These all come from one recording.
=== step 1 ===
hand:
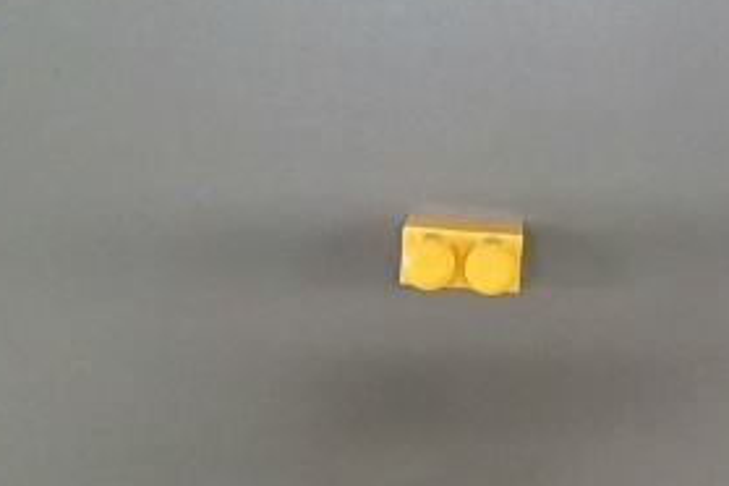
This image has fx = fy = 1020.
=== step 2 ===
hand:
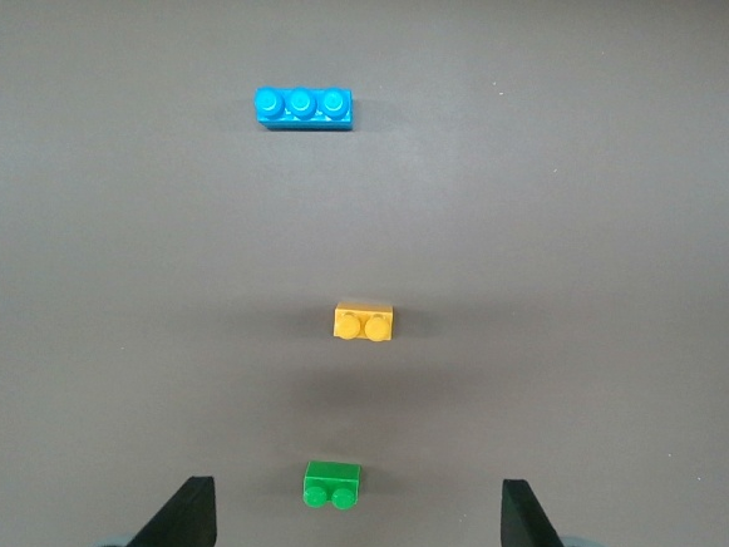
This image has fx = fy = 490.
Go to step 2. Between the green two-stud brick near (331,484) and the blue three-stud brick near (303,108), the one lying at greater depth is the green two-stud brick.
